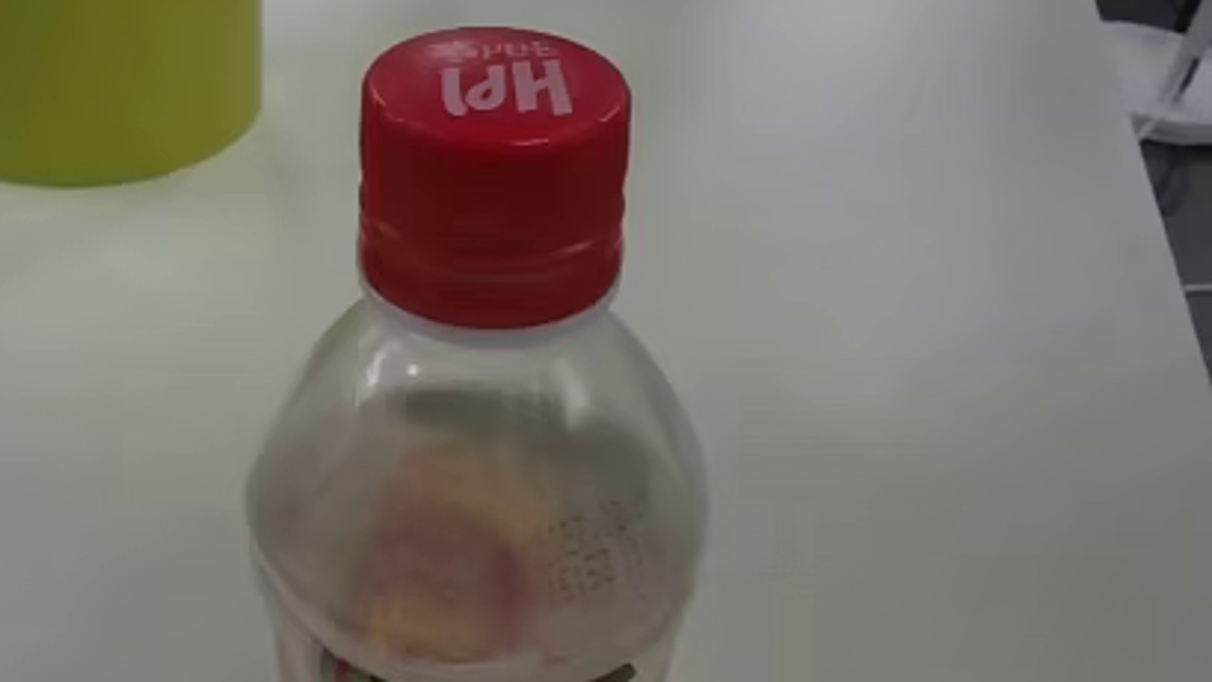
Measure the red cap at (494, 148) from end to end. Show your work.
True span: about 3.5 cm
Edge pixels: (491, 328), (496, 31)
Span in the image = sqrt((496 - 491)^2 + (328 - 31)^2) = 297 px
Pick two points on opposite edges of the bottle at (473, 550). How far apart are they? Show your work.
True span: about 6.2 cm
Edge pixels: (246, 493), (683, 604)
Span in the image = sqrt((683 - 246)^2 + (604 - 493)^2) = 451 px
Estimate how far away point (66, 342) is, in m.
0.432
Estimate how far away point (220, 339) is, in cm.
43.6
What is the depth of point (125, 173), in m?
0.512
